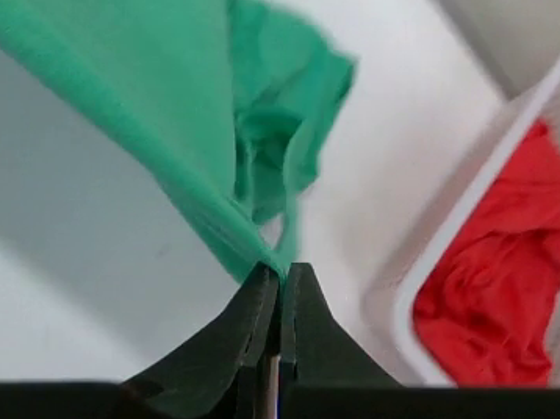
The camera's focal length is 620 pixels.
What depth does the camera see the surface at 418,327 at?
~0.462 m
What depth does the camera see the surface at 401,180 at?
~0.556 m
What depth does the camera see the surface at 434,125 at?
~0.579 m
